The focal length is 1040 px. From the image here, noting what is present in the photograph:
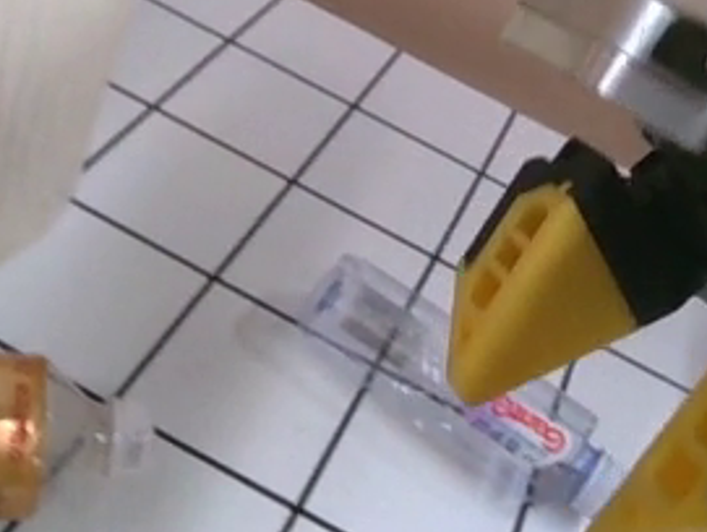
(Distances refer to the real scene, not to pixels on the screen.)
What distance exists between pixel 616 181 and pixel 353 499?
10.72 inches

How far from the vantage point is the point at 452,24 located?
32.44 inches

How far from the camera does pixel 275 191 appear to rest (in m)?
0.635

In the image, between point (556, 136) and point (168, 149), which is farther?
point (556, 136)

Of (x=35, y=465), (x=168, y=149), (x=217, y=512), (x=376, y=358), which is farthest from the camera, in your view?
(x=168, y=149)

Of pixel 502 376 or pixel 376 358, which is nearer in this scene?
pixel 502 376

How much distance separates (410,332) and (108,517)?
0.640 ft

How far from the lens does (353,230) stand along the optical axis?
2.070 feet

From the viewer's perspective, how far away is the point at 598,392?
1.972 ft

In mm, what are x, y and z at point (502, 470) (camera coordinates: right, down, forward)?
(78, 105, 543)

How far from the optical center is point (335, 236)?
2.049 ft

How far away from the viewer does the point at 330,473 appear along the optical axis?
512mm

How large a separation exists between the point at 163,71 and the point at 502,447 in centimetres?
34.0

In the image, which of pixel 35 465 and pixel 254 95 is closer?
pixel 35 465

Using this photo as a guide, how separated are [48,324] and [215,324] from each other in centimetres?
8.3

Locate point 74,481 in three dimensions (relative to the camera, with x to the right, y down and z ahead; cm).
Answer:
(-12.1, 9.3, 47.2)

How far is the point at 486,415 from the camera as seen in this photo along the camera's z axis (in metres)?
0.504

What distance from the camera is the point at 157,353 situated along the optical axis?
531 millimetres

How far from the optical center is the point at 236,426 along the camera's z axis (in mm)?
514

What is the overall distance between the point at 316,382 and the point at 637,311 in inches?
10.60

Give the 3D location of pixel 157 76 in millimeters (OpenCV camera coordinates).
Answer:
(-127, -124, 675)

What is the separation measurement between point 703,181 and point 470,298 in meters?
0.074

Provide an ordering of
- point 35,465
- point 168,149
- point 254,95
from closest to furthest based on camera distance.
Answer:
point 35,465, point 168,149, point 254,95
